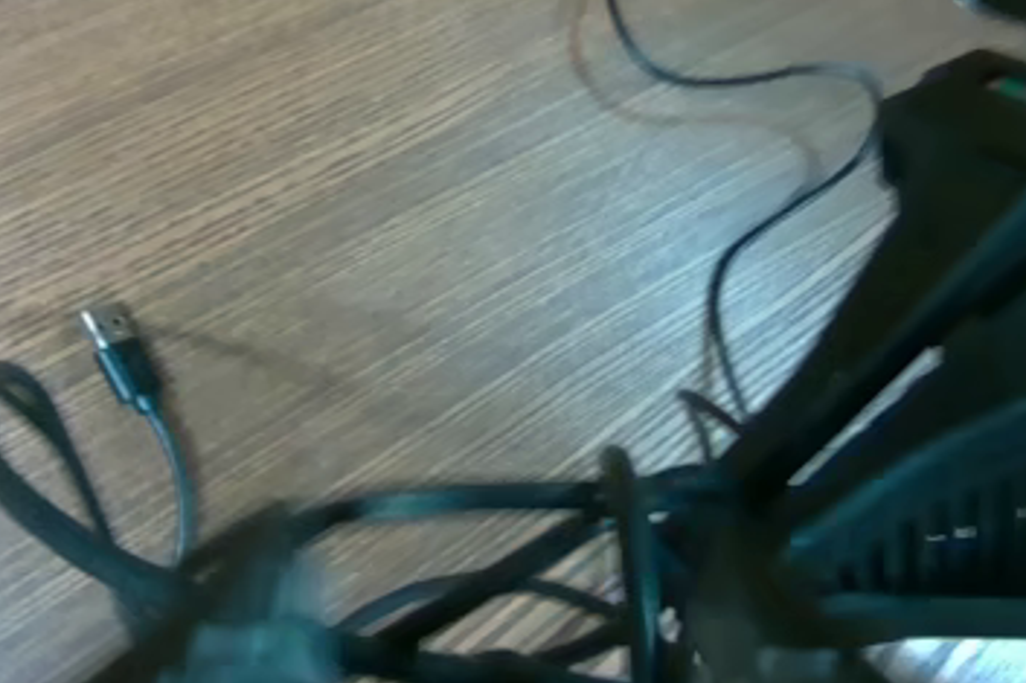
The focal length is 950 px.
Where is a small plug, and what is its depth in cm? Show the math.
Position in the image: (120, 353)
Edges: (98, 306), (150, 410)
Apparent size = √((150 - 98)² + (410 - 306)²) = 116 px
Real size ≈ 3.5 cm
Distance = focal length × real size / apparent size = 950 × 3.5 / 116 = 28.7 cm
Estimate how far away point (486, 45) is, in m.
0.35
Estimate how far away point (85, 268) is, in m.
0.28
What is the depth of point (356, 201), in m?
0.31
